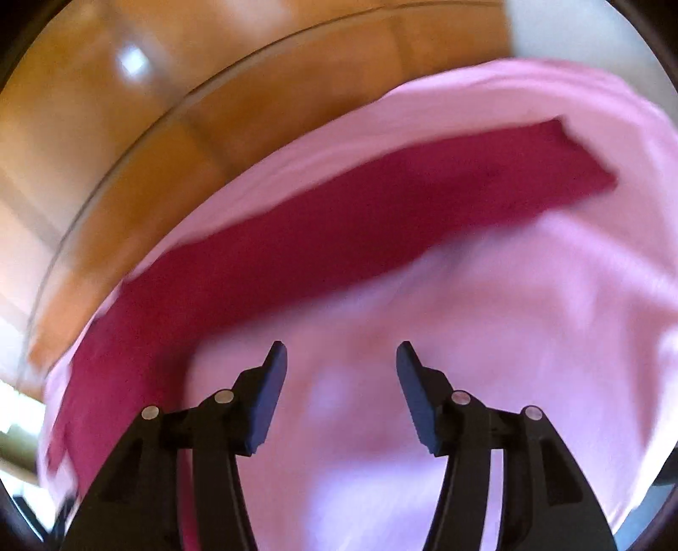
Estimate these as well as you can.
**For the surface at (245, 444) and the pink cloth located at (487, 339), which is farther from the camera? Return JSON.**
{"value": "pink cloth located at (487, 339)"}

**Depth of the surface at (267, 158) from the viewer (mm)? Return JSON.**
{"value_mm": 362}

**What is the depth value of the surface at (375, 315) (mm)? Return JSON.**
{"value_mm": 157}

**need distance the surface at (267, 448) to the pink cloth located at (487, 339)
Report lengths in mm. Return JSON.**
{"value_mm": 144}

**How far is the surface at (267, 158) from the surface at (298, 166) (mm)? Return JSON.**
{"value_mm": 96}

